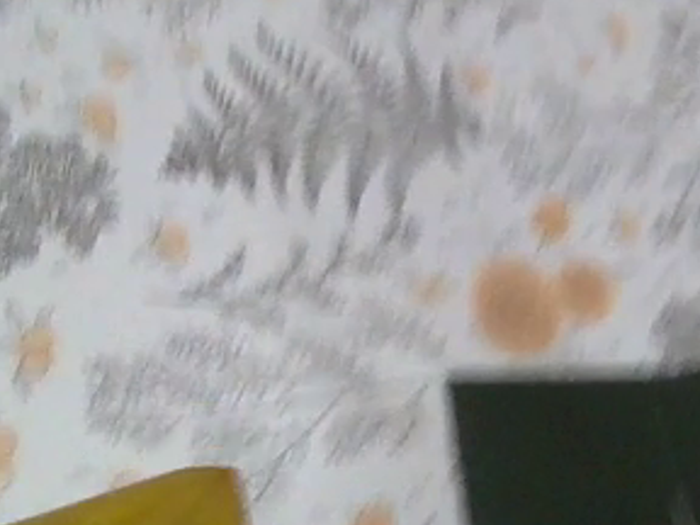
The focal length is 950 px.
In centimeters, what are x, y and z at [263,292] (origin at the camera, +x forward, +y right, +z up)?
(38.8, -3.3, -1.1)

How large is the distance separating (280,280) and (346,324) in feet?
0.105

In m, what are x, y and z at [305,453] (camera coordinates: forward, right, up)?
(0.369, -0.015, -0.070)

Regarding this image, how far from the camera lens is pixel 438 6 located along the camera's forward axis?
487 millimetres

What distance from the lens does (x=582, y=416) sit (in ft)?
1.372

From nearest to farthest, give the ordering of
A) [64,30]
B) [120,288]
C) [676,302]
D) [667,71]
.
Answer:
[120,288] < [64,30] < [676,302] < [667,71]

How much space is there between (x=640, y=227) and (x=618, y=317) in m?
0.057

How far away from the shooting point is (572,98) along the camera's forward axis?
497 mm

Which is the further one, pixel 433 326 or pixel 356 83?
pixel 356 83

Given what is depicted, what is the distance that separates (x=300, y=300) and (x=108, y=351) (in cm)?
7.5

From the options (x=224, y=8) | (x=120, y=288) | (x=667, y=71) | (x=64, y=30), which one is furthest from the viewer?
(x=667, y=71)

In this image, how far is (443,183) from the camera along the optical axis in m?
0.442

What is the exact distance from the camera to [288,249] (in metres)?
0.399

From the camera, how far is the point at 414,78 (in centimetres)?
46.1

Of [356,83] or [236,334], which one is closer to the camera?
[236,334]

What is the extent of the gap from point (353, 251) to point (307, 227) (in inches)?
0.87

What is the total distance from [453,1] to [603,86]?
0.098 meters

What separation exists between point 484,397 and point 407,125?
133mm

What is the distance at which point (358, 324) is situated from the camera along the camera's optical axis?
0.397 meters

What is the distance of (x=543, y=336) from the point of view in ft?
1.406

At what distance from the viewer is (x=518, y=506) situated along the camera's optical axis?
391 mm

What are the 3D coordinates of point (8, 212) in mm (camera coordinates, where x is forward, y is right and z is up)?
(365, -122, 19)

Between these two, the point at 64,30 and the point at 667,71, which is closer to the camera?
the point at 64,30
